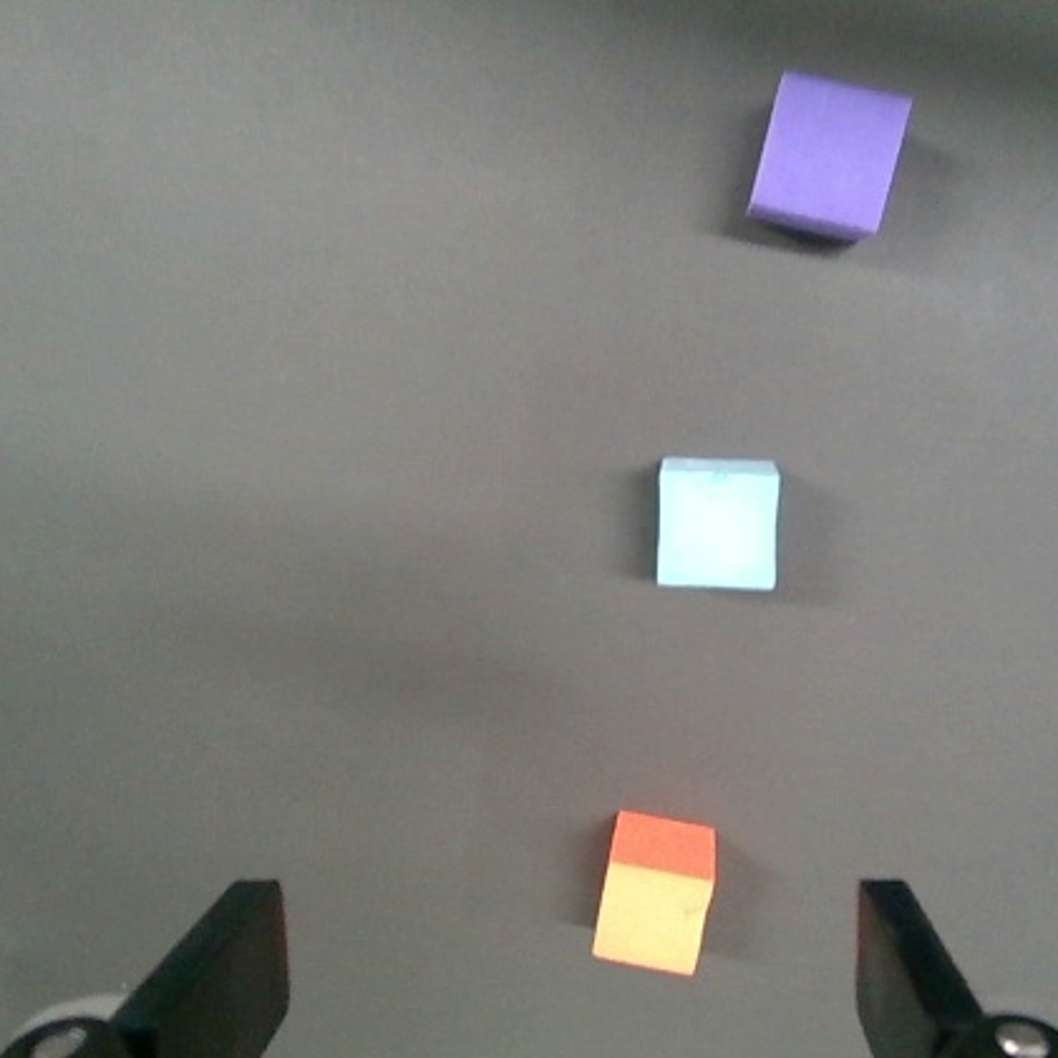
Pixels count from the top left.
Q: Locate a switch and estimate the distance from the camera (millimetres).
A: No switch in this image.
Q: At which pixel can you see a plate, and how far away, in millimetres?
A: No plate visible.
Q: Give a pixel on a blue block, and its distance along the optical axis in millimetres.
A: (714,522), 496 mm
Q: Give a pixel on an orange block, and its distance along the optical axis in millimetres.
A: (653,893), 547 mm
